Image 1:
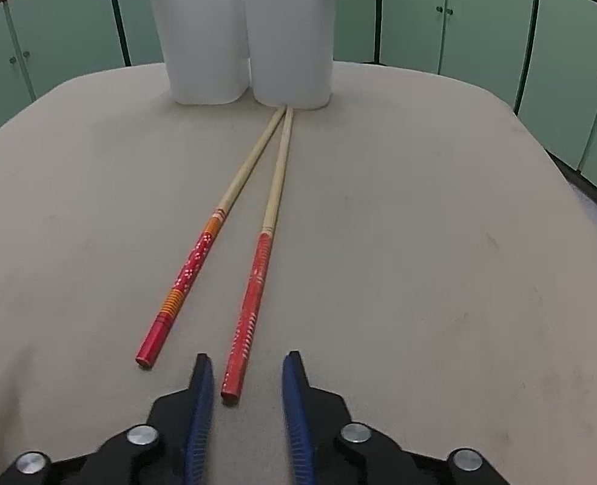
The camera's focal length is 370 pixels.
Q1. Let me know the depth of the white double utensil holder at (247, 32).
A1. 25.6 cm

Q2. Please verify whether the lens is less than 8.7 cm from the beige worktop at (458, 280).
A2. No

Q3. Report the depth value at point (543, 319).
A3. 14.1 cm

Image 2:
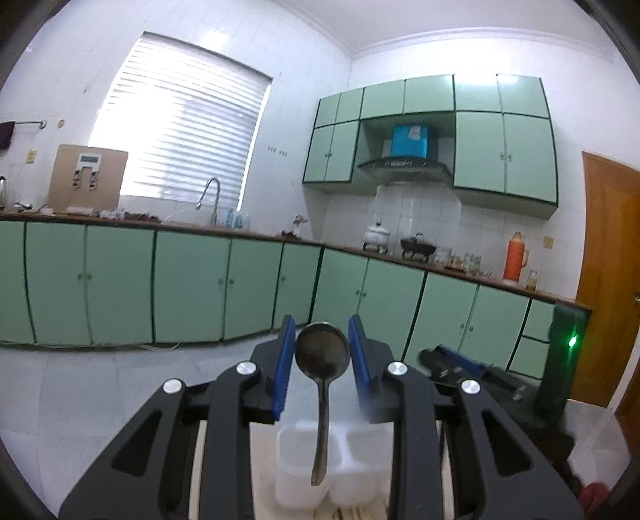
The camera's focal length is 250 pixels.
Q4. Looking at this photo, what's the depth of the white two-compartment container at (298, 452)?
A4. 21.4 cm

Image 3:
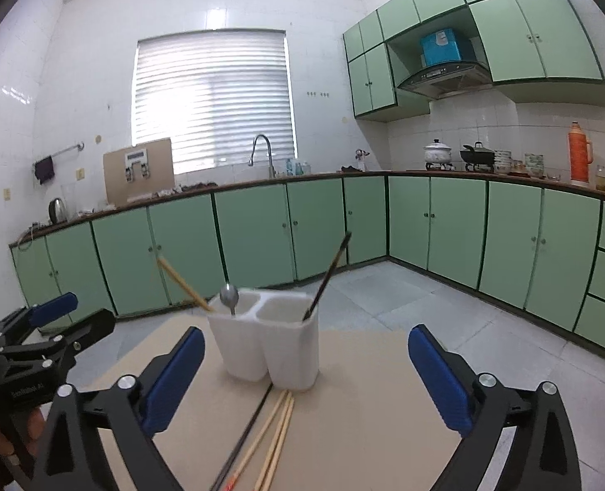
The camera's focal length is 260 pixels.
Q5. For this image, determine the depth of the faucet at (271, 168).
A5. 202.6 cm

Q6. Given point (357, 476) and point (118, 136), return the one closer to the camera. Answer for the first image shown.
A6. Point (357, 476)

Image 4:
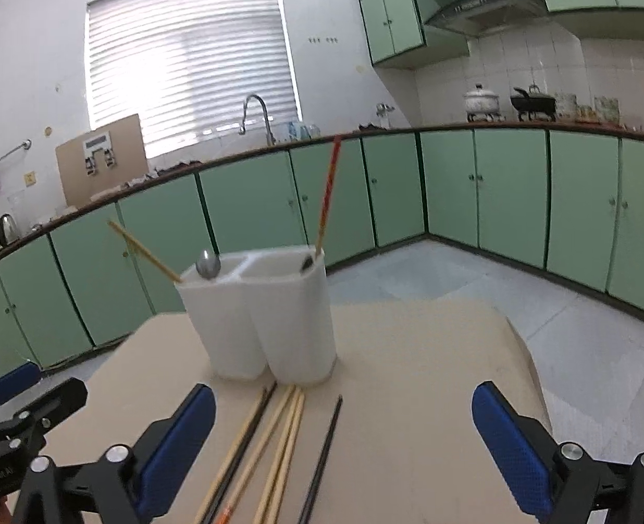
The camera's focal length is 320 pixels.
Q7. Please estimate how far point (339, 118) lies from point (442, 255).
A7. 125.8 cm

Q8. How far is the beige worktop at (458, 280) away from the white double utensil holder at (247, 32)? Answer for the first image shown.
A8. 23.3 cm

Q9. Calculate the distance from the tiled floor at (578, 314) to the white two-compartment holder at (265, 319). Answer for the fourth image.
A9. 134.5 cm

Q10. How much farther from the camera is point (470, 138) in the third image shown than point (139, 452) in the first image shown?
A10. 155.0 cm

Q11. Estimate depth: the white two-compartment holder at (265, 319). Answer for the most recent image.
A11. 28.0 cm

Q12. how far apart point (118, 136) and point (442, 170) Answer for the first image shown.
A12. 24.3 cm

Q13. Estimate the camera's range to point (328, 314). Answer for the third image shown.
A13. 142.3 cm

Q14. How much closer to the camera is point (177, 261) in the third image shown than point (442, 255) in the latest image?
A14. 34.6 cm

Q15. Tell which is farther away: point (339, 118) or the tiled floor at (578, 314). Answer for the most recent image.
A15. Point (339, 118)

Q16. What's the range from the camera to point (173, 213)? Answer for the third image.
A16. 143.0 cm

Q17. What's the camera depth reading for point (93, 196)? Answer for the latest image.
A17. 141.0 cm

